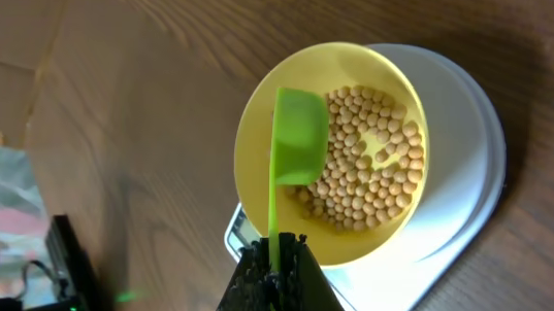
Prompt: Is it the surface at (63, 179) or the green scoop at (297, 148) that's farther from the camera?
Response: Farther: the surface at (63, 179)

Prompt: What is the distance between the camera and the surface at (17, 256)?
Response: 100.0 centimeters.

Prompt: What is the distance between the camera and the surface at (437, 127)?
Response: 18.4 centimeters, roughly.

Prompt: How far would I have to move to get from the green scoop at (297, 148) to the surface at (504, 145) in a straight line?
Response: Around 12.7 centimeters.

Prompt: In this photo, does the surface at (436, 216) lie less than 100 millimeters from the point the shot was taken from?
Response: no

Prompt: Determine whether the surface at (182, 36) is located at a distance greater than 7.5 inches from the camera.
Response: yes

